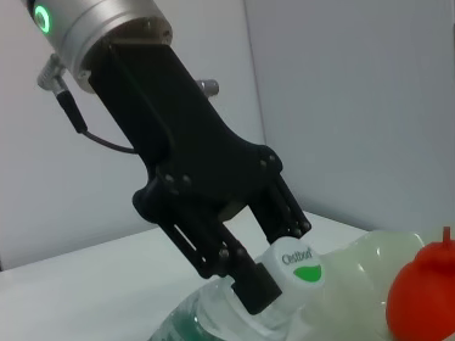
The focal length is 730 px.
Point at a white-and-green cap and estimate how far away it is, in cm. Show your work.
Pixel: (291, 261)
Edges: (281, 238), (307, 301)
Apparent size = sqrt((307 - 281)^2 + (301 - 238)^2) = 68 px
Real size ≈ 3.4 cm
Depth = focal length * real size / apparent size = 730 * 3.4 / 68 = 36.5 cm
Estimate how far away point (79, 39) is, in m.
0.358
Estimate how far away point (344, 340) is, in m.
0.508
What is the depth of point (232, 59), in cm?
95.4
